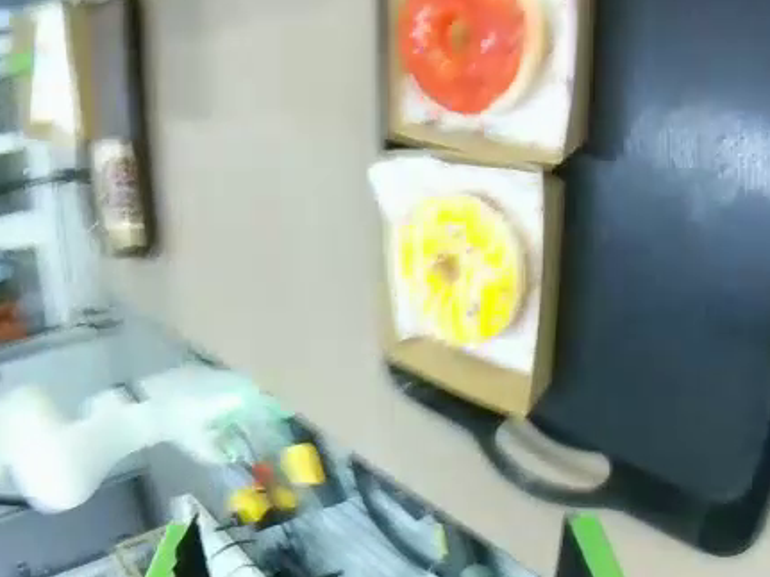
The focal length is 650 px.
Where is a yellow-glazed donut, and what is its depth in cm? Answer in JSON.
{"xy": [460, 254], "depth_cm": 37.5}
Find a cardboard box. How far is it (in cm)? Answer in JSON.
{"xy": [470, 143], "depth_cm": 35.5}
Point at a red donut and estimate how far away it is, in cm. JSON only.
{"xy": [467, 22], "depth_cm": 31.3}
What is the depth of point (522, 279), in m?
0.35
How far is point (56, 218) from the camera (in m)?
3.84
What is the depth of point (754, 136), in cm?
25.1
